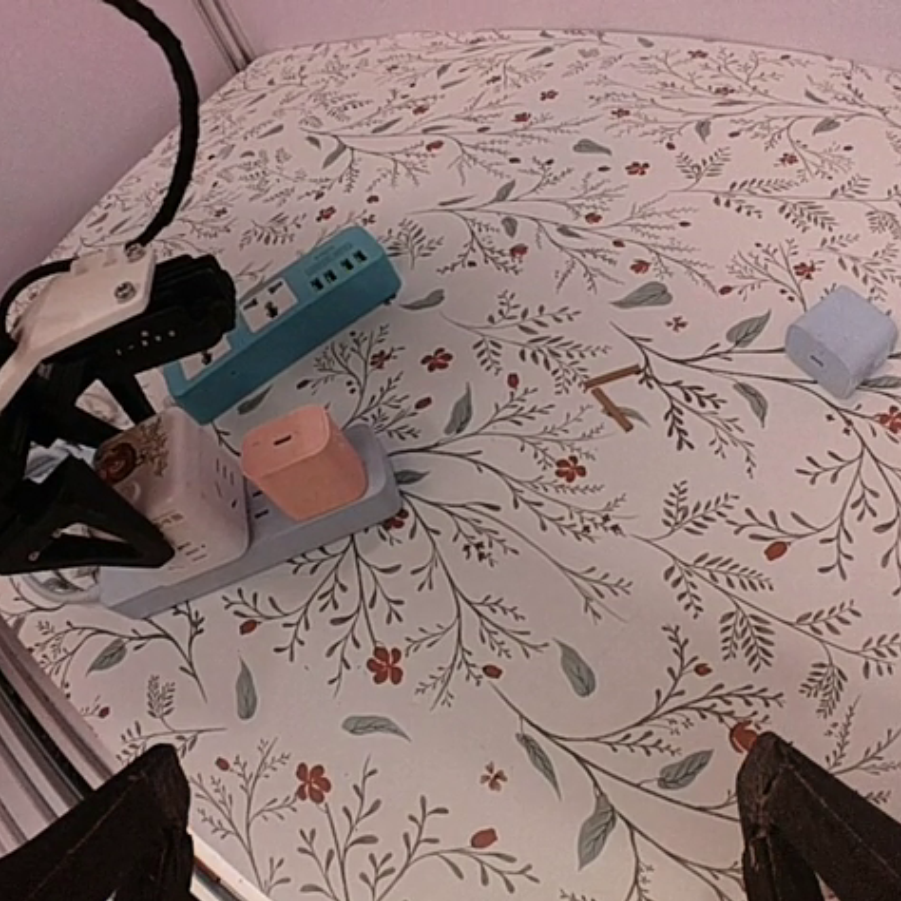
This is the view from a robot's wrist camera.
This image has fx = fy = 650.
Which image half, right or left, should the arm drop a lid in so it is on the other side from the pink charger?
right

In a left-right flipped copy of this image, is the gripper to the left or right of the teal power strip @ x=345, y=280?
left

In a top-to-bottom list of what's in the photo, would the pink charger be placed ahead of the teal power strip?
no

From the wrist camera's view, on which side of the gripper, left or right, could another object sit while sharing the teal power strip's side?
left

